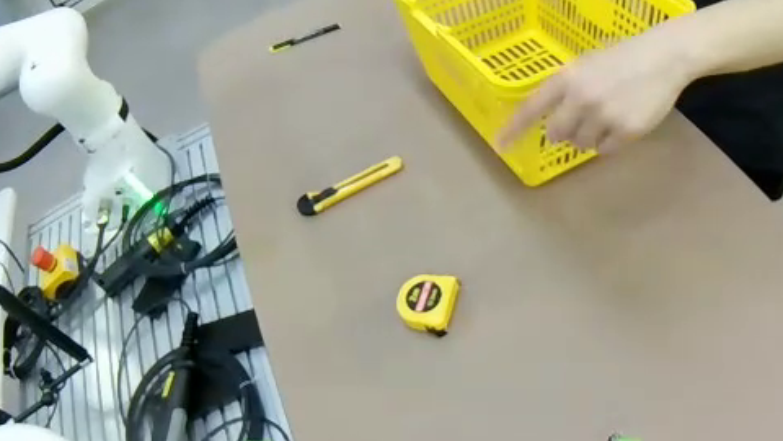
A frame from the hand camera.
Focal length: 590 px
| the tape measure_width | 5.8 centimetres. |
